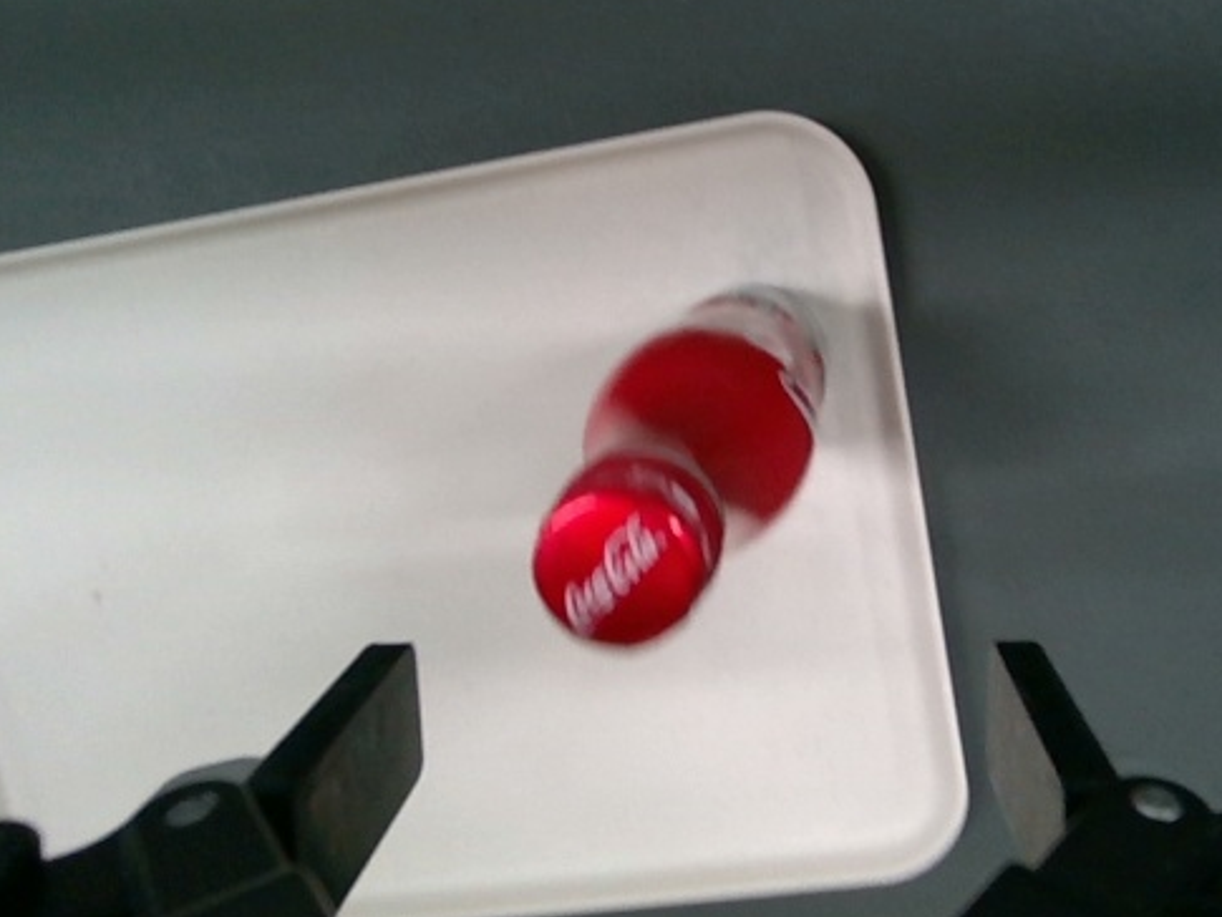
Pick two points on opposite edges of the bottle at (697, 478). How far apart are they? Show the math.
True size ≈ 5.0 cm
Edge pixels: (600, 389), (752, 529)
Apparent size = √((752 − 600)² + (529 − 389)²) = 207 px
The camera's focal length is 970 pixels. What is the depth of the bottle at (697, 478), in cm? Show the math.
Depth = focal length × true size / apparent size = 970 × 5.0 / 207 = 23.4 cm
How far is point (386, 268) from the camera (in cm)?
32.9
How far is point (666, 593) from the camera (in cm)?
17.7
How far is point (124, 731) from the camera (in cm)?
36.1
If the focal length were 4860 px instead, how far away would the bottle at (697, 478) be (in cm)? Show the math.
Depth = focal length × true size / apparent size = 4860 × 5.0 / 207 = 117.4 cm
